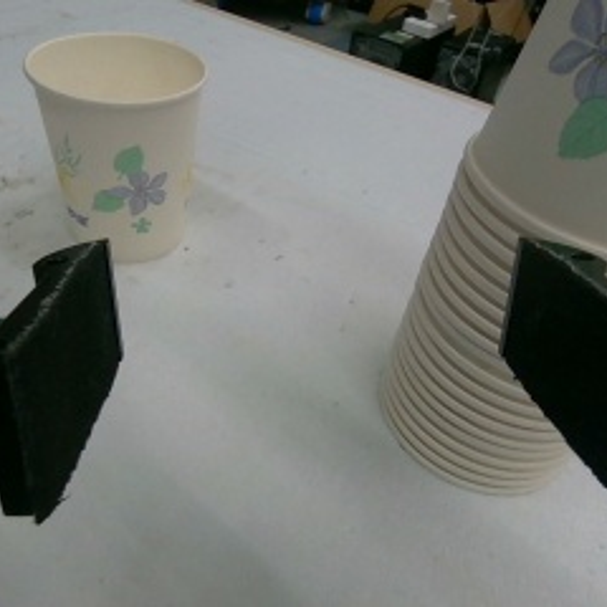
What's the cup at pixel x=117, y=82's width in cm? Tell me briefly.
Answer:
Around 5.6cm across.
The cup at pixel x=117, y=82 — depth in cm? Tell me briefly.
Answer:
25.0cm, roughly.
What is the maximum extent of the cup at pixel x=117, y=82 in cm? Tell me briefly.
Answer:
It's 9.9cm long.
